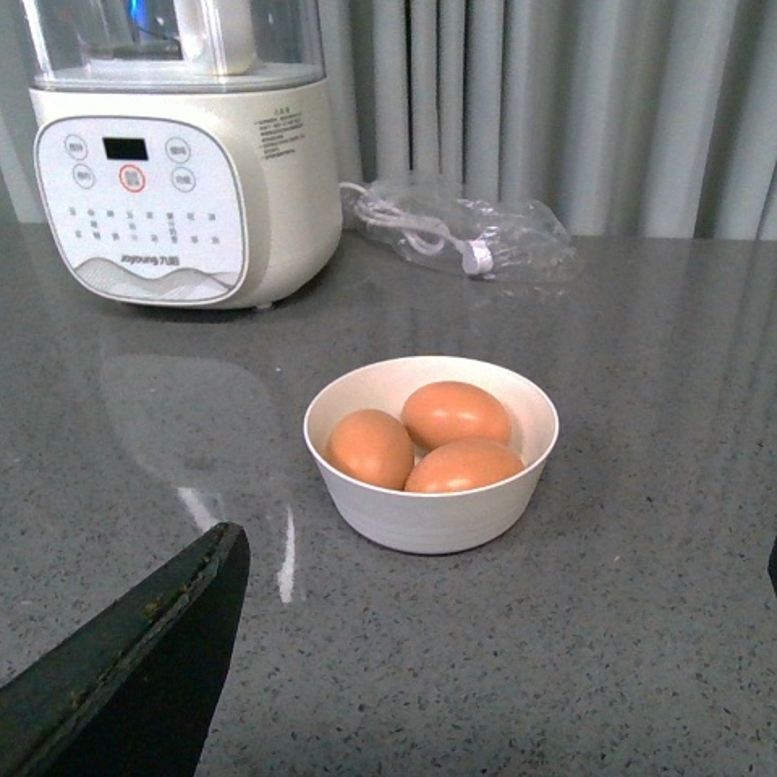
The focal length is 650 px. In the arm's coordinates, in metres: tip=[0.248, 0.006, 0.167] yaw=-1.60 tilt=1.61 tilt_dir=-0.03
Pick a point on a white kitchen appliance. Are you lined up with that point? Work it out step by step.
White kitchen appliance: at (186, 154)
Spot straight below the gripper: below the image
Error right in the image ≈ -0.179 m
Error up in the image ≈ 0.368 m
Image right, in the arm's axes = (cos(yaw), sin(yaw)) = (cos(-1.60), sin(-1.60)) = (-0.029, -1.000)
Image up, in the arm's axes = (-sin(yaw), cos(yaw)) = (1.000, -0.029)
Move = error right · image right + error up · image up = -0.179 · (-0.029, -1.000) + 0.368 · (1.000, -0.029) = (0.373, 0.168) m
New position = tip + move = (0.248, 0.006) + (0.373, 0.168) = (0.621, 0.174) m
Distance to move = √(0.373² + 0.168²) = 0.409 m
Lined up (within 0.02 m)? 0.409 ≥ 0.02, so no
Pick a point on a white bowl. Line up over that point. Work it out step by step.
White bowl: at (405, 522)
Spot straight below the gripper: below the image
Error right in the image ≈ -0.027 m
Error up in the image ≈ 0.132 m
Image right, in the arm's axes = (cos(yaw), sin(yaw)) = (cos(-1.60), sin(-1.60)) = (-0.029, -1.000)
Image up, in the arm's axes = (-sin(yaw), cos(yaw)) = (1.000, -0.029)
Move = error right · image right + error up · image up = -0.027 · (-0.029, -1.000) + 0.132 · (1.000, -0.029) = (0.133, 0.023) m
New position = tip + move = (0.248, 0.006) + (0.133, 0.023) = (0.381, 0.029) m
Distance to move = √(0.133² + 0.023²) = 0.135 m
Lined up already (within 0.02 m)? 0.135 ≥ 0.02, so no
